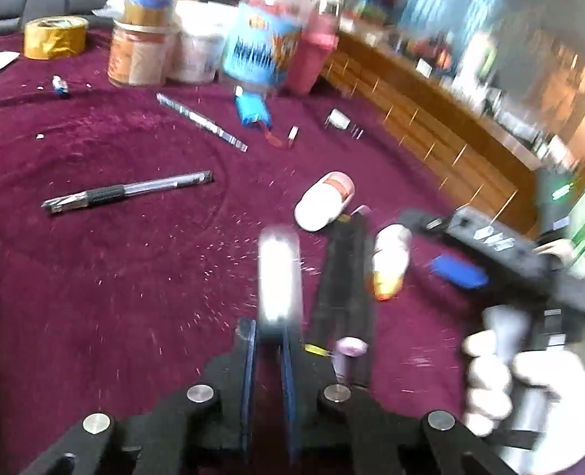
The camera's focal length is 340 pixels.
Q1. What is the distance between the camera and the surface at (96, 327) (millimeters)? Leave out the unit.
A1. 159

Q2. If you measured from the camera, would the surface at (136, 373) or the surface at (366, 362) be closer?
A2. surface at (136, 373)

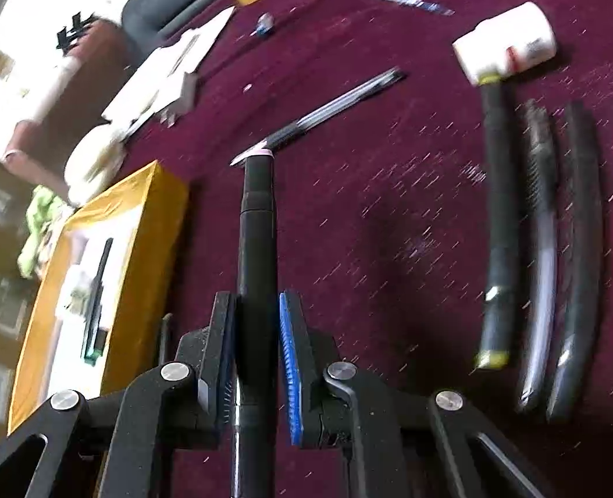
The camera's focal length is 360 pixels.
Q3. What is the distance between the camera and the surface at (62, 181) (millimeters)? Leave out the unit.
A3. 1160

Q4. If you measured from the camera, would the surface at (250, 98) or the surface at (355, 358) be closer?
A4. surface at (355, 358)

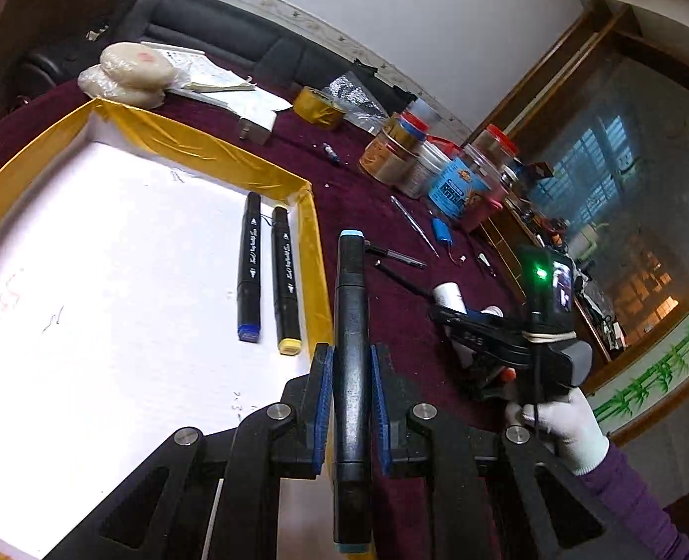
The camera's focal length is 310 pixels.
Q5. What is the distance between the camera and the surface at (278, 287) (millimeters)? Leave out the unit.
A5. 207

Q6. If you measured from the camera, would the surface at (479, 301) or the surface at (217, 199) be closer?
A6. surface at (217, 199)

